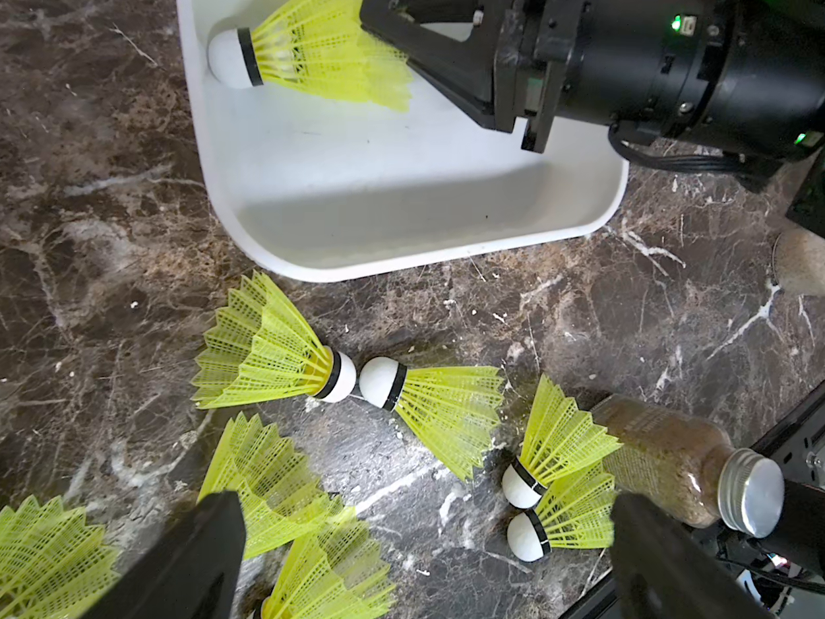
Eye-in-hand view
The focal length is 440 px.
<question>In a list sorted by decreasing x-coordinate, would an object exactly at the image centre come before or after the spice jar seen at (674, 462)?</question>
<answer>after</answer>
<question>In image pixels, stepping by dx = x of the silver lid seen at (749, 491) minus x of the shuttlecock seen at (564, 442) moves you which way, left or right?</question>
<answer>right</answer>
